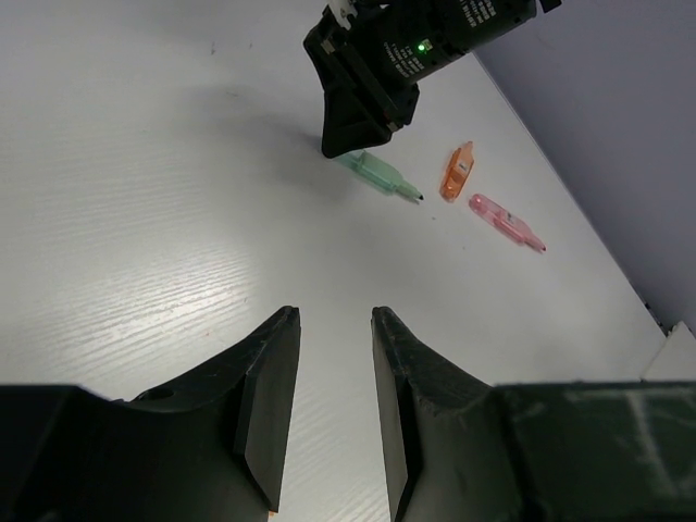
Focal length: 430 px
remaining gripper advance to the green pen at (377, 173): 25.3 cm
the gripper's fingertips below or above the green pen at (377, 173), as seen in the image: Below
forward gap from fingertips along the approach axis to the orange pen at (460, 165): 31.7 cm
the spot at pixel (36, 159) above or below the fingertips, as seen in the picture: Above
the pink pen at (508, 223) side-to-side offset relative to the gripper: Right 18.9 cm
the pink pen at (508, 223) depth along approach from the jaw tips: 26.7 cm
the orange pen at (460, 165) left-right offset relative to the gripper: Right 13.3 cm
